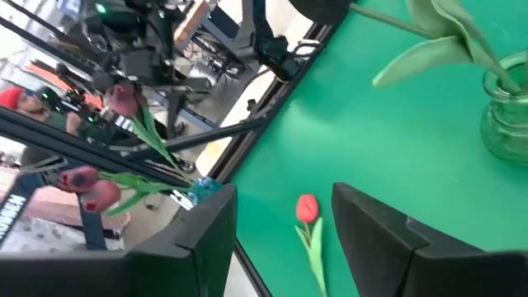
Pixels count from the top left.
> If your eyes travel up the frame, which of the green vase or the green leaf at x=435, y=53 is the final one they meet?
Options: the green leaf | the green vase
the green leaf
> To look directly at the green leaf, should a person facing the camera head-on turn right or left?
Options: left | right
left
